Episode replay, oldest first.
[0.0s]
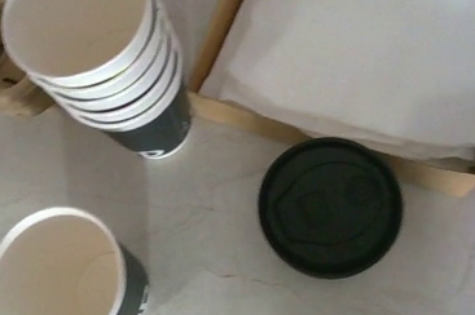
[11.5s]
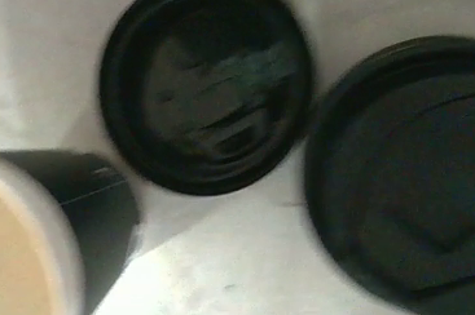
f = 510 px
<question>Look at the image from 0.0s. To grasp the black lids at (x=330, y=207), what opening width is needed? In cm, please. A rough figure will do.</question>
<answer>9 centimeters</answer>
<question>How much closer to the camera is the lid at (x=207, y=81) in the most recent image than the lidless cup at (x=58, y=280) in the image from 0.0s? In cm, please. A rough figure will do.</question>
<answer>16 centimeters</answer>
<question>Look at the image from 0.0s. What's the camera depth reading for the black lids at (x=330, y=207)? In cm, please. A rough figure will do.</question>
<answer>31 centimeters</answer>
